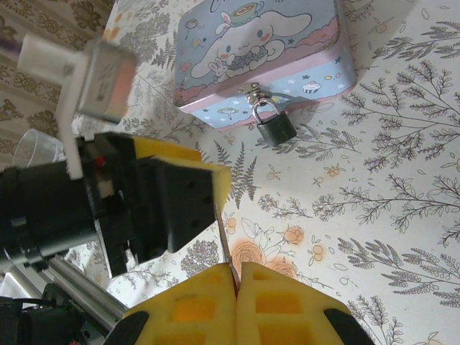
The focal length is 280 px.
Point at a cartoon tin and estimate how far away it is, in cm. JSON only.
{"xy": [259, 50], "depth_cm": 24.9}
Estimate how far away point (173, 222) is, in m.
0.169
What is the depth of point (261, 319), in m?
0.061
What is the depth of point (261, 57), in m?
0.245
